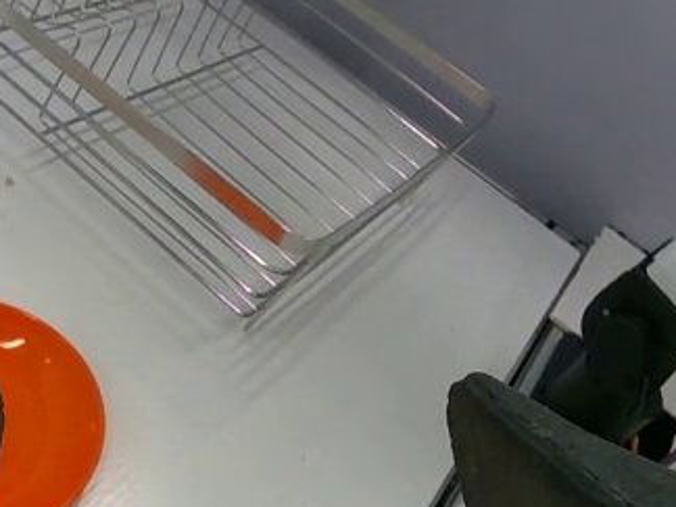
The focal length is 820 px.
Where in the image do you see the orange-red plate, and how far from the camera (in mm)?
(34, 384), 437 mm

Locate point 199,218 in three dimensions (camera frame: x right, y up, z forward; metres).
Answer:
(-0.103, 0.026, 0.599)

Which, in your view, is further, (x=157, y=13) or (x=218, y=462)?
(x=157, y=13)

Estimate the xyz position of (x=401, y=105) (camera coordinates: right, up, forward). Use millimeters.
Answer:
(65, 156, 886)

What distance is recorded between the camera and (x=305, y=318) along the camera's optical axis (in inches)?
22.81

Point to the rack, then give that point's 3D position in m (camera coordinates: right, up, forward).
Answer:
[186, 51], at (-0.140, 0.185, 0.748)

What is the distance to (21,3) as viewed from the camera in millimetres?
688

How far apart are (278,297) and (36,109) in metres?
0.23

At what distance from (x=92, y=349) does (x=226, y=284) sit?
0.382ft

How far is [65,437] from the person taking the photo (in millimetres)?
422

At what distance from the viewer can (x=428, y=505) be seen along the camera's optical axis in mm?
513

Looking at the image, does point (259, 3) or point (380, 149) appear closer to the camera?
point (380, 149)

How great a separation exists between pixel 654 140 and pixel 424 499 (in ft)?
1.48

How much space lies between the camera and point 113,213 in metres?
0.56

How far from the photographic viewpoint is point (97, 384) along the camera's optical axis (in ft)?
1.46

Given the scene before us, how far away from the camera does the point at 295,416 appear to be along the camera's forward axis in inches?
20.23

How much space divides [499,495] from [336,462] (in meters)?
0.39

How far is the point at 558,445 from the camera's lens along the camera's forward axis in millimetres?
106

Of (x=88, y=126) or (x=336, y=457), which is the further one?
(x=88, y=126)
